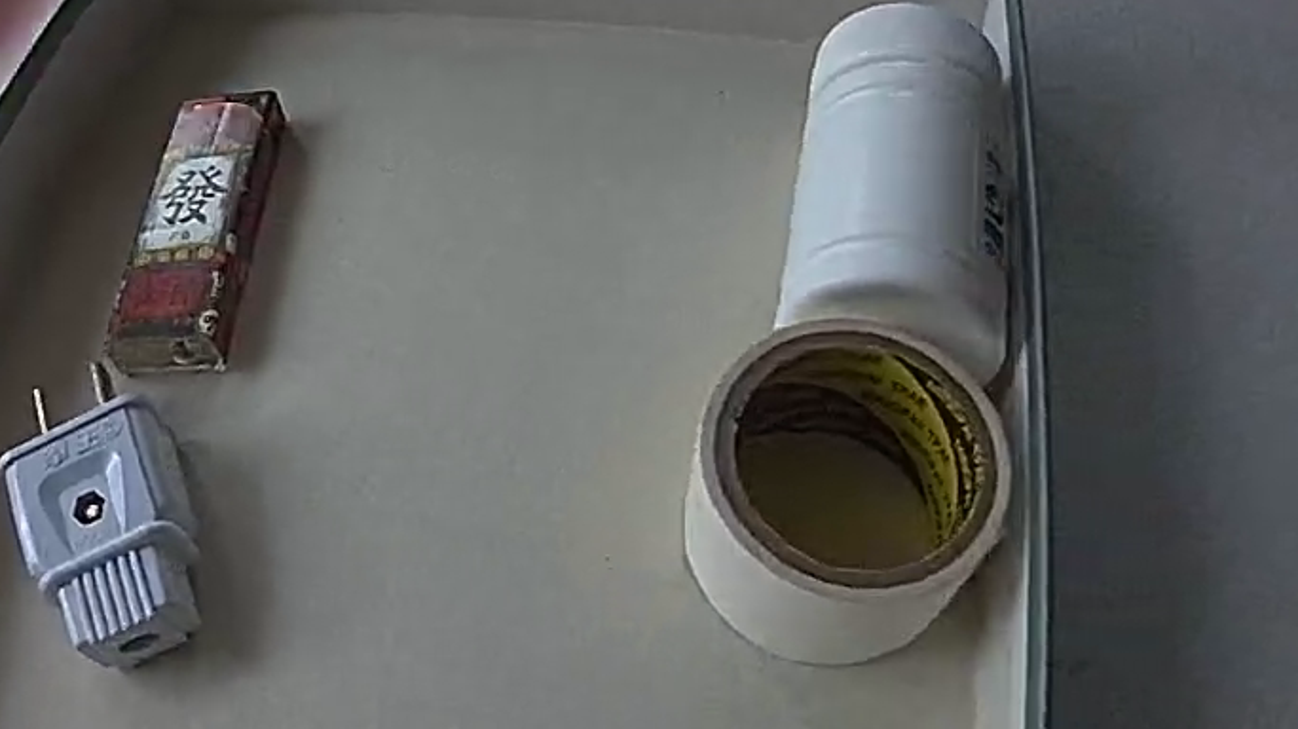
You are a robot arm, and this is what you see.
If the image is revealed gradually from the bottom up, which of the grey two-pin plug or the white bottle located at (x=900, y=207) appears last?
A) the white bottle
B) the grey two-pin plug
A
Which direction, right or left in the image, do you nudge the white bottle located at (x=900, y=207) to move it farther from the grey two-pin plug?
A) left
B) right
B
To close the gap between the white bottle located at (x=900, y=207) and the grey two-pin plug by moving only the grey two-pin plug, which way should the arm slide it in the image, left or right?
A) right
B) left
A
